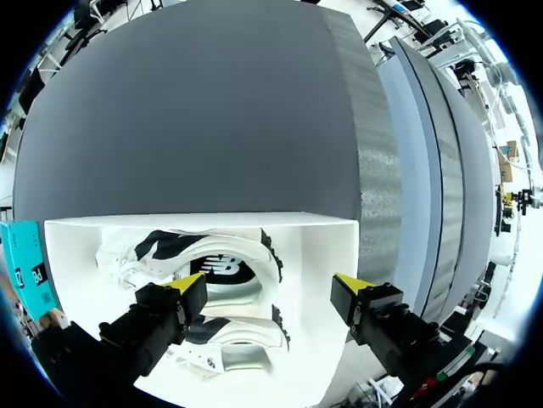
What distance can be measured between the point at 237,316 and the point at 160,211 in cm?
19.9

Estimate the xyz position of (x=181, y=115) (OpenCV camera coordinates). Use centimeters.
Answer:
(-14.5, -15.4, 24.2)

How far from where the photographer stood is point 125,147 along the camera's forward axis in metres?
0.226

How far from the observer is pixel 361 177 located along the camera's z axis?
11.42 inches

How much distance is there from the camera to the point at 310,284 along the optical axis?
237 millimetres

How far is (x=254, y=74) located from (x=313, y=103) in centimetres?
12.0

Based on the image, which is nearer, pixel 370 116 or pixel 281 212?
pixel 281 212

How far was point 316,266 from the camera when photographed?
21.8 cm

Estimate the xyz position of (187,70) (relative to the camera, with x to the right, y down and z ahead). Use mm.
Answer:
(-157, -260, 237)

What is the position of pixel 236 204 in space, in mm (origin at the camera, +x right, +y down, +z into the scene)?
(-49, -6, 259)

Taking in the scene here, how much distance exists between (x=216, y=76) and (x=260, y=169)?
0.197m

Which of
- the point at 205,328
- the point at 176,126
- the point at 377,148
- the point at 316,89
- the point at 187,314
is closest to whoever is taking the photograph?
the point at 187,314

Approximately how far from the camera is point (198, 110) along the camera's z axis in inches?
9.69

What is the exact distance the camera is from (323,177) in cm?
27.9

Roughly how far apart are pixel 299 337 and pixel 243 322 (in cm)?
13.6

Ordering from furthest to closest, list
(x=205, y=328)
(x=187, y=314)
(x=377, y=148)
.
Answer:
1. (x=377, y=148)
2. (x=205, y=328)
3. (x=187, y=314)

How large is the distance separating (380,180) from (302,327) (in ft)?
1.015

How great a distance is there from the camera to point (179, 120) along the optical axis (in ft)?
0.792

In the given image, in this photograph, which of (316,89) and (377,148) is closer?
(316,89)

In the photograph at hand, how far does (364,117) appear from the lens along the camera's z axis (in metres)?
0.291

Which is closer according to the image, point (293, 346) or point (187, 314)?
point (187, 314)

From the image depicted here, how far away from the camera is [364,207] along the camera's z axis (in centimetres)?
29.3

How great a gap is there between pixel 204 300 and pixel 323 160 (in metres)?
0.261
